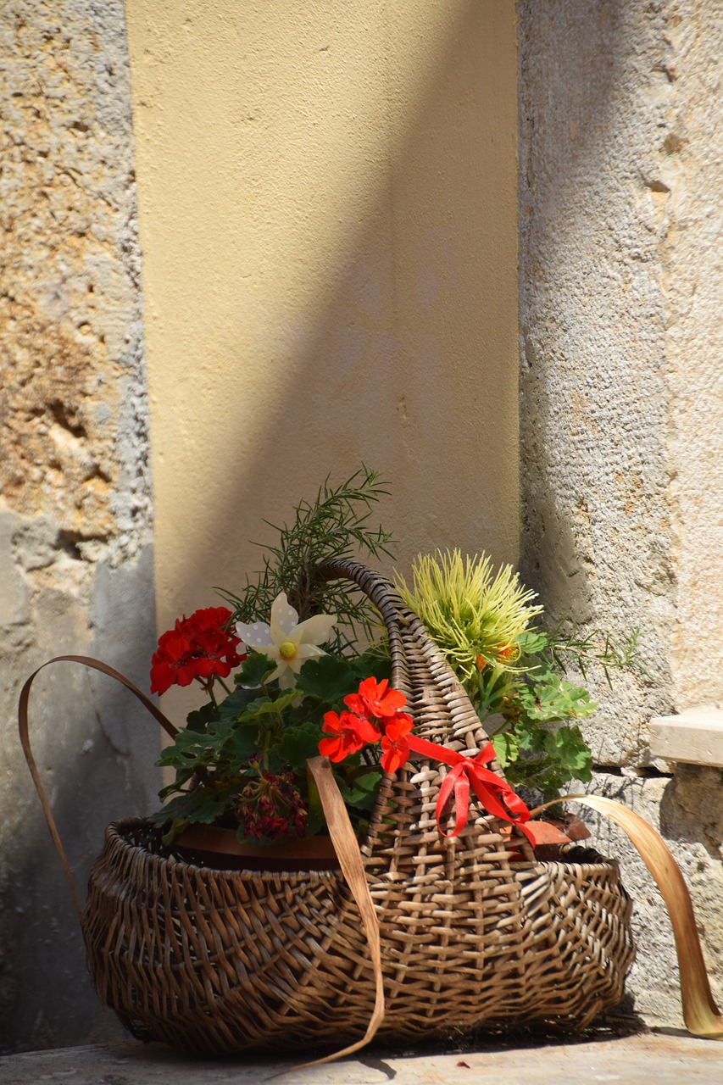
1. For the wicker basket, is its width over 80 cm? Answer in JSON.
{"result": false}
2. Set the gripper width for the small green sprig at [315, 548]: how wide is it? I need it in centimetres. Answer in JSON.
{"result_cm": 12.5}
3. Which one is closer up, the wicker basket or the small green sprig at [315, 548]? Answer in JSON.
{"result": "wicker basket"}
